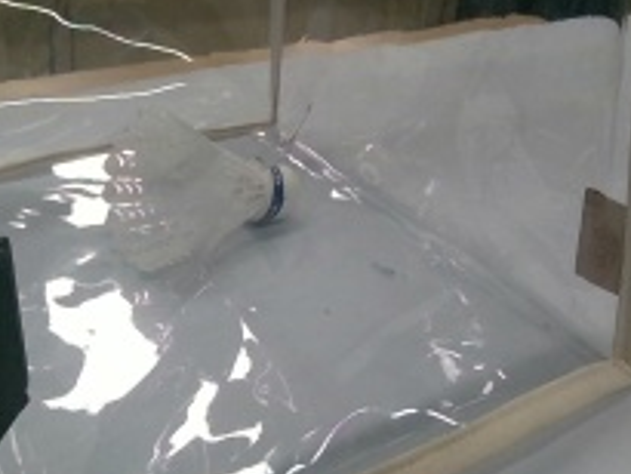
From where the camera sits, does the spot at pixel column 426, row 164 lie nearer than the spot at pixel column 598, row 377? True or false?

False.

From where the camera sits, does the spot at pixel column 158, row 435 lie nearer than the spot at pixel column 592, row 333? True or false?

True.

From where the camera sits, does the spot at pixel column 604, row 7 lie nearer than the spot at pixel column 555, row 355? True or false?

True.

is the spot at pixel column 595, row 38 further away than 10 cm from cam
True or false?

True.

